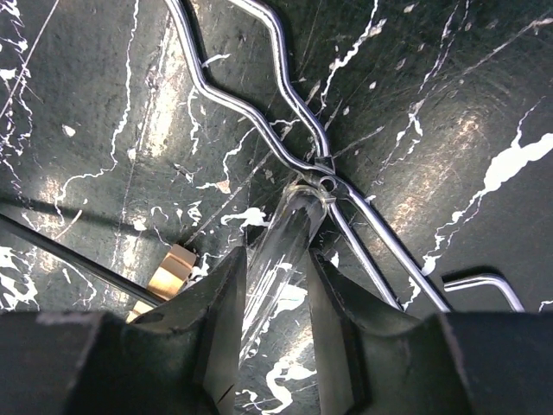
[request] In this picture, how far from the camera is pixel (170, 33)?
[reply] about 11.1 centimetres
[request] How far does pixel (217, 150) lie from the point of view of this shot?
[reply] about 13.1 centimetres
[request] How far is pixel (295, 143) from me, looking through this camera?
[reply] about 12.5 centimetres
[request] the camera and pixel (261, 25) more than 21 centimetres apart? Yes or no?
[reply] no
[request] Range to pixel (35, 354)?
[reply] about 3.2 centimetres
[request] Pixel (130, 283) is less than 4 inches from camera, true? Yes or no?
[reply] no
